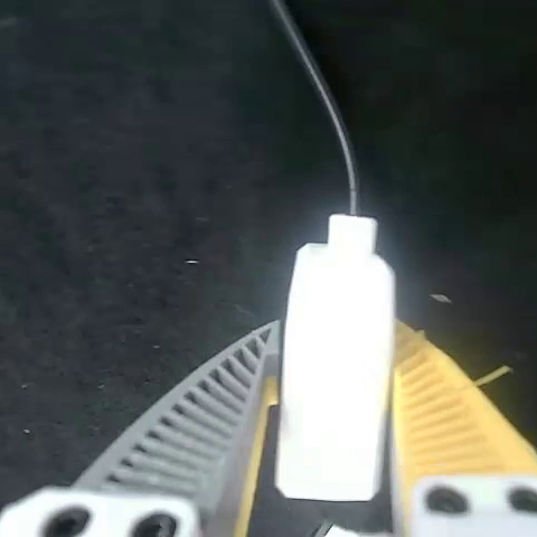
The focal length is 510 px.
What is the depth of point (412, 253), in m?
0.13
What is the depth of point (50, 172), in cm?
11.2
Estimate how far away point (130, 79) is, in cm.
10.2
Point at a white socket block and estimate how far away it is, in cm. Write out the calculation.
Position in the image: (338, 352)
Edges: (328, 499), (347, 216)
Size in the image = sqrt((347 - 328)^2 + (499 - 216)^2) = 284 px
Real size: about 6.1 cm
Depth = focal length * real size / size in the image = 510 * 6.1 / 284 = 11.0 cm
